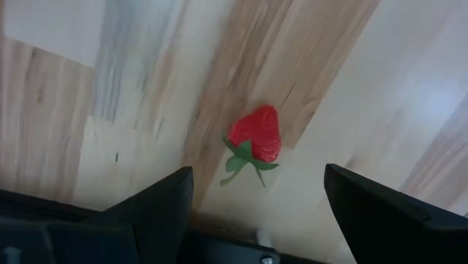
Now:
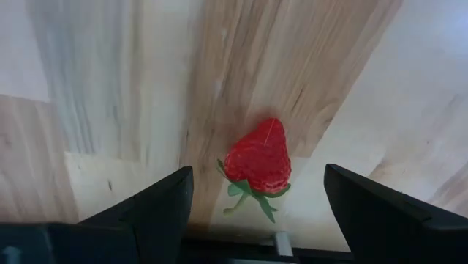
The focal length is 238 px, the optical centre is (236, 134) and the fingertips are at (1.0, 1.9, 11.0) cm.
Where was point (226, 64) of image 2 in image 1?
[240, 56]
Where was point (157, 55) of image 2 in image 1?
[191, 41]
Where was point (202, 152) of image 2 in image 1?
[208, 130]
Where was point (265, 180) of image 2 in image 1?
[262, 146]
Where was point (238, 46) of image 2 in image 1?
[251, 43]
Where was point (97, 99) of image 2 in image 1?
[133, 70]
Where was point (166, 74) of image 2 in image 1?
[194, 57]
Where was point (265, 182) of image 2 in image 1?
[263, 147]
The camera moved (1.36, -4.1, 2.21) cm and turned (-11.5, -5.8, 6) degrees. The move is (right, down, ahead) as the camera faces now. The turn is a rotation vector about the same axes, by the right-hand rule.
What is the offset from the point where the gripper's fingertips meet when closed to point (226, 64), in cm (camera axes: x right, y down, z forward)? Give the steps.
Same point in image 1: (240, 56)
Lens distortion: small
Corrected for the turn = (240, 56) rotated by (11.5, 5.8, -6) degrees = (254, -3)
Shift in y = -3 - 64 = -67 px
Pixels from centre = -3 - 134 = -137 px
Depth = (focal length * move down - pixels from centre * move ahead) / shift = (238 * (-4.1) - (-137) * 2.21) / (-67) = (-975.8 - (-302.77)) / (-67) = -673.03 / (-67) = 10.0 cm
Right of the camera = (x - centre x) * depth / focal length = (226 - 236) * 10.0 / 238 = -0.4 cm
Down from the camera = (y - centre y) * depth / focal length = (64 - 134) * 10.0 / 238 = -2.9 cm
From the fingertips = (right, down, depth) - fingertips = (-0.4, -2.9, 10.0) - (1.0, 1.9, 11.0) = (-1.4, -4.8, -1.0) cm
Between the fingers? no
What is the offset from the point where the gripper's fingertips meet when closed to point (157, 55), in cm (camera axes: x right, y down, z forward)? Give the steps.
Same point in image 1: (191, 41)
Lens distortion: small
Corrected for the turn = (191, 41) rotated by (11.5, 5.8, -6) degrees = (199, -13)
Shift in y = -13 - 55 = -68 px
Pixels from centre = -13 - 134 = -147 px
Depth = (focal length * move down - pixels from centre * move ahead) / shift = (238 * (-4.1) - (-147) * 2.21) / (-68) = (-975.8 - (-324.87)) / (-68) = -650.93 / (-68) = 9.6 cm
Right of the camera = (x - centre x) * depth / focal length = (157 - 236) * 9.6 / 238 = -3.2 cm
Down from the camera = (y - centre y) * depth / focal length = (55 - 134) * 9.6 / 238 = -3.2 cm
From the fingertips = (right, down, depth) - fingertips = (-3.2, -3.2, 9.6) - (1.0, 1.9, 11.0) = (-4.2, -5.1, -1.4) cm
Between the fingers? no
